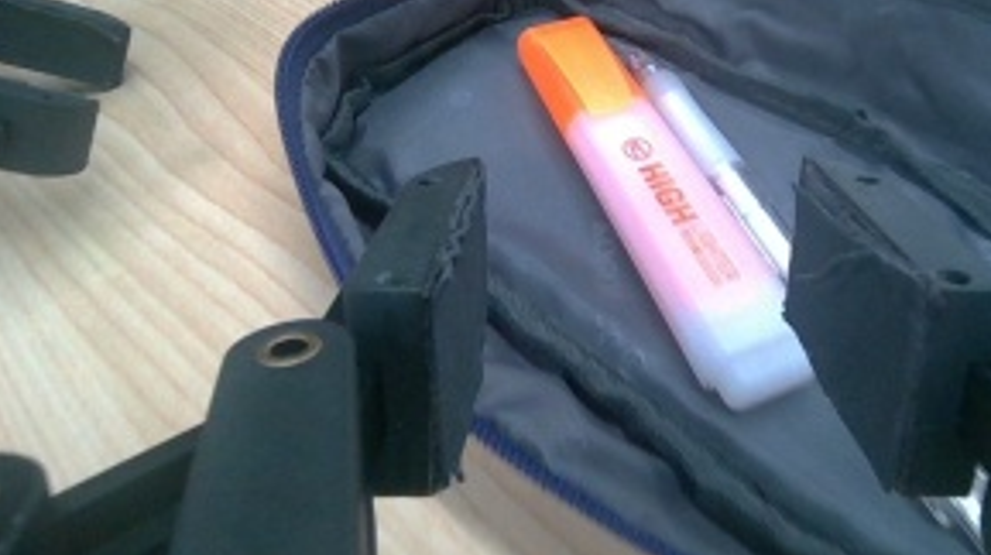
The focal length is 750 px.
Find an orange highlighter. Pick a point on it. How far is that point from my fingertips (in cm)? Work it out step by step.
Where the fingertips would meet: pixel (637, 217), depth ≈ 11.2 cm
Orange highlighter: pixel (704, 268), depth ≈ 15.8 cm
Forward = object depth − fingertip depth = 15.8 − 11.2 = 4.6 cm
Right of the fingertips ≈ 1.8 cm
Down from the fingertips ≈ 1.4 cm
Straight-line distance = √(forward² + right² + down²) = √(4.6² + 1.8² + 1.4²) = 5.1 cm
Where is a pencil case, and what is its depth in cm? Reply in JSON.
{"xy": [972, 42], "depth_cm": 17.7}
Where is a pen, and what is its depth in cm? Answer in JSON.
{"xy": [718, 159], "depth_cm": 18.6}
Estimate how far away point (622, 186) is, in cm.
17.6
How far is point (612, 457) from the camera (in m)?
0.134
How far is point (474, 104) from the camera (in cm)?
21.3
